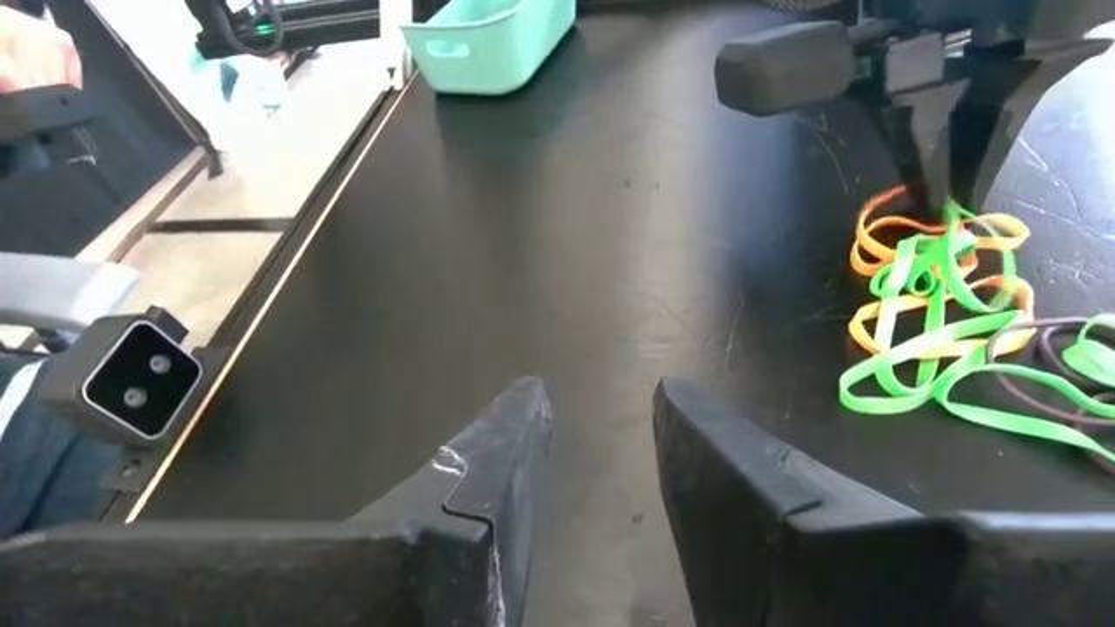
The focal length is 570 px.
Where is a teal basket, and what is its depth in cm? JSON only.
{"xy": [481, 46], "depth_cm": 39.6}
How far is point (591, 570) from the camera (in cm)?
19.4
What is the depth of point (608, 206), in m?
0.321
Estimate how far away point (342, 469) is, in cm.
23.9
